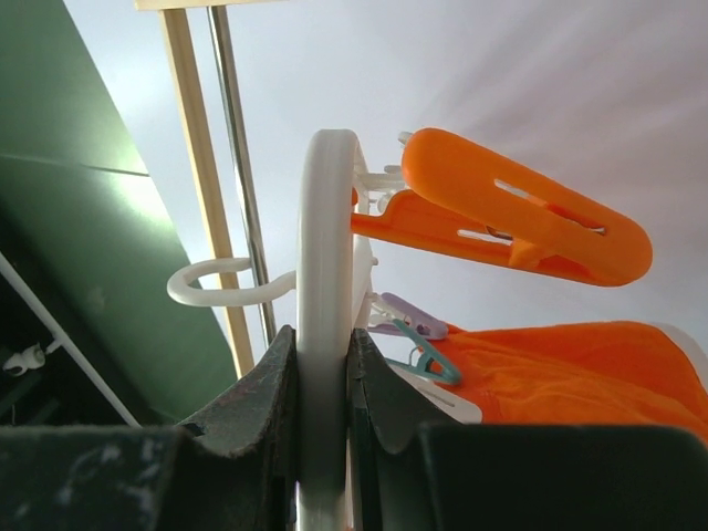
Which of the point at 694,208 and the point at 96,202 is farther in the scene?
the point at 96,202

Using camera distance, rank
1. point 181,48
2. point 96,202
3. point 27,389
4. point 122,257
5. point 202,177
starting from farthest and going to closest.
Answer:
1. point 27,389
2. point 122,257
3. point 96,202
4. point 202,177
5. point 181,48

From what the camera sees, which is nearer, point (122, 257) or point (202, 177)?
point (202, 177)

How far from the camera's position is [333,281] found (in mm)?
118

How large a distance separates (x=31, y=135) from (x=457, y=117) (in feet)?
3.34

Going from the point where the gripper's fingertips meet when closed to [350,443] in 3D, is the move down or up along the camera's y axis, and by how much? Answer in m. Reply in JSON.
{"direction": "down", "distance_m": 0.020}

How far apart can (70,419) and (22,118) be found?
1.40 metres

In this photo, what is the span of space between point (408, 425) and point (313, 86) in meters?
0.44

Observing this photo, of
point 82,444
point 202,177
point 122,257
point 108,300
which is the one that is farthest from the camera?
point 108,300

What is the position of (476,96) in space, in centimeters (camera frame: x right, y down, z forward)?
(10.1, -14.0, 39.9)

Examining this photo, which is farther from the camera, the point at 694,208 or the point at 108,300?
the point at 108,300

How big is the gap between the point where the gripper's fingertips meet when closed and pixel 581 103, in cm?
31.6

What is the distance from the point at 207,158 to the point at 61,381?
193.0cm

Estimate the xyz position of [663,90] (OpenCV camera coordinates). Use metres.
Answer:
(0.215, -0.122, 0.335)

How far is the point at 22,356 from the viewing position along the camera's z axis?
1.65m

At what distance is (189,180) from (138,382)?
4.650ft

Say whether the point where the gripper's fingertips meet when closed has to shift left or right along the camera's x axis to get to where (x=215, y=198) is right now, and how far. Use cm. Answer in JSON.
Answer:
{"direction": "left", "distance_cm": 8.2}

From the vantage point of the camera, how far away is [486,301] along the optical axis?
53.8cm

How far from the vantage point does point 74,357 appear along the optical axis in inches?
68.74

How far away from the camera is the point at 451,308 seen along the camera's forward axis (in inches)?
22.33

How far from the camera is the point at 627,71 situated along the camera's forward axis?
338 mm

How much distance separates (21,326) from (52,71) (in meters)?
1.17

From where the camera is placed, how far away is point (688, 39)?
0.31 meters

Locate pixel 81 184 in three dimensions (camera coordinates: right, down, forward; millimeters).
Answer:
(-619, -184, 1067)

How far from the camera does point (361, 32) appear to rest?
0.41m

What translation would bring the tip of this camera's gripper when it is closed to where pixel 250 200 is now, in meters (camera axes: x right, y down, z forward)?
(-0.056, -0.061, 0.143)

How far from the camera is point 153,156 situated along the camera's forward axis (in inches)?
25.01
